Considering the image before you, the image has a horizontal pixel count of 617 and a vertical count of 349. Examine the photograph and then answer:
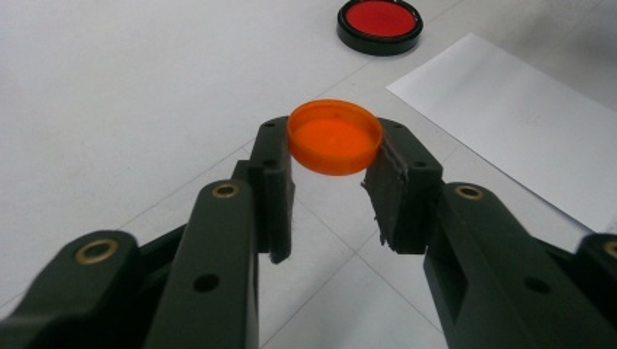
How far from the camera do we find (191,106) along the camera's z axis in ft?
0.70

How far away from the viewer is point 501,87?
0.23 metres

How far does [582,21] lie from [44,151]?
1.420 ft

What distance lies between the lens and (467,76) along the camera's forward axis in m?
0.24

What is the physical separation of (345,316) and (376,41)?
0.639 ft

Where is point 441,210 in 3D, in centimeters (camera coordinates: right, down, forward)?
(3.2, 0.9, 7.6)

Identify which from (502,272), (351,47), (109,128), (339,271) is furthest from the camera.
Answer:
(351,47)

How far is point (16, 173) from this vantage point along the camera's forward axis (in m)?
0.18

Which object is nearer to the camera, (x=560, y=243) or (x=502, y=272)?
(x=502, y=272)

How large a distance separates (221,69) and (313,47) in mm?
75

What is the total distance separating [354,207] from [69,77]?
22.3 centimetres

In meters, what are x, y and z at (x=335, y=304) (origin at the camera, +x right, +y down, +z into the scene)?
(0.012, 0.059, 0.144)

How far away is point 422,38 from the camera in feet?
0.86

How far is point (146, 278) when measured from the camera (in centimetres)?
6.5

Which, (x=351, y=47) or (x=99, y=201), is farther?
(x=351, y=47)

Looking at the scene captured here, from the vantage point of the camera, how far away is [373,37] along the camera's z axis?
24.0 centimetres

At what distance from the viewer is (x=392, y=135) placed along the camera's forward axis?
0.10 metres

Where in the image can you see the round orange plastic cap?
(335, 135)
